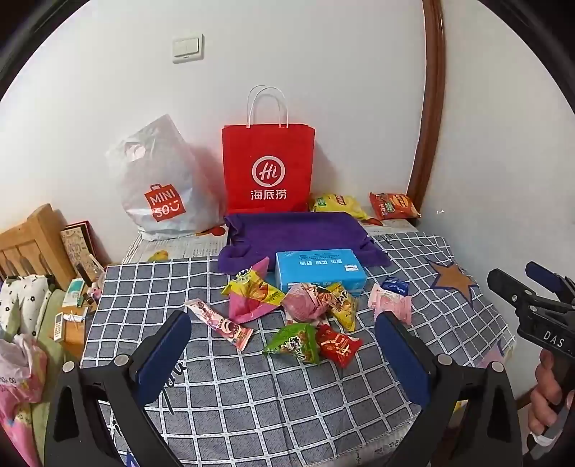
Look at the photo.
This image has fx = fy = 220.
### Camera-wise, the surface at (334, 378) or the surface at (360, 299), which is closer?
The surface at (334, 378)

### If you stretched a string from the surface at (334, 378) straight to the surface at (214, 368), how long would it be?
~16.9 cm

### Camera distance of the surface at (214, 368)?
~27.0 cm

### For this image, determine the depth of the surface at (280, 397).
~24.4 cm

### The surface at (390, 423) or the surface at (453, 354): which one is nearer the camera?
The surface at (390, 423)

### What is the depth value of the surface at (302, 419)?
~22.1 cm

